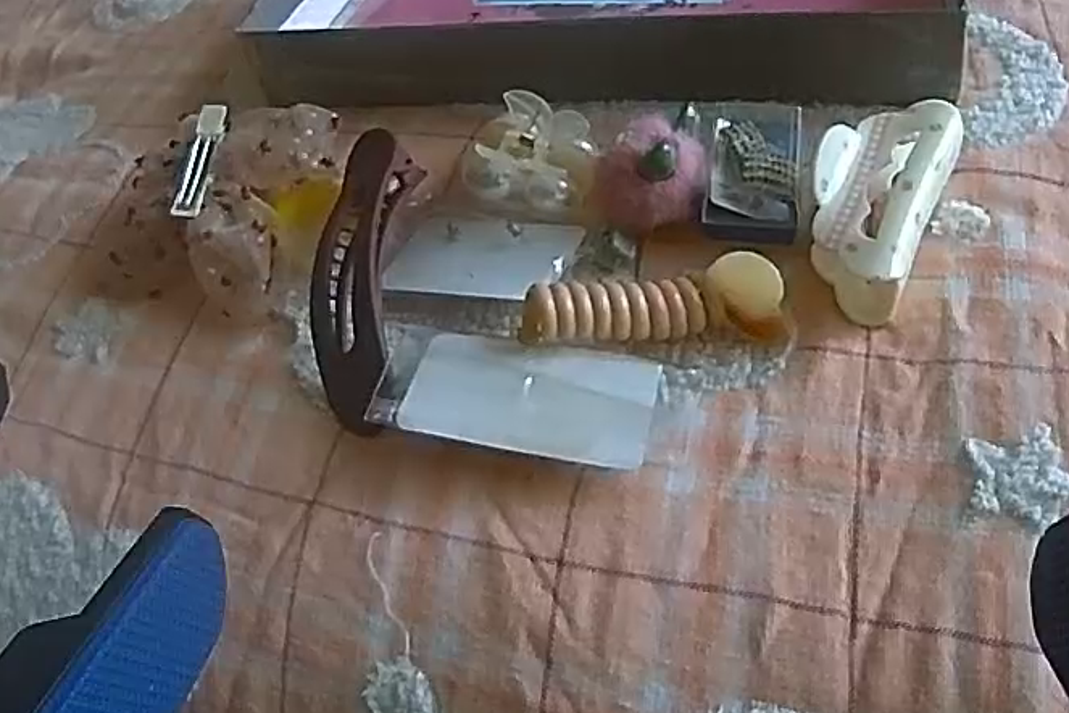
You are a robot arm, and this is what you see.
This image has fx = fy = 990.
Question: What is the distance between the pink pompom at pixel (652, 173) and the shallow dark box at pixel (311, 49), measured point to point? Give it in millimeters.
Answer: About 171 millimetres.

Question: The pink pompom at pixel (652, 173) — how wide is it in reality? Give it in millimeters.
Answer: Best guess: 36 millimetres.

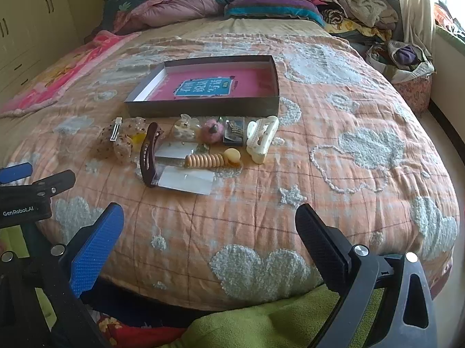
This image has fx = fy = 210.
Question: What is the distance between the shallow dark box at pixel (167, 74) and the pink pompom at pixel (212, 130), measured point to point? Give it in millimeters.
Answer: About 333 millimetres.

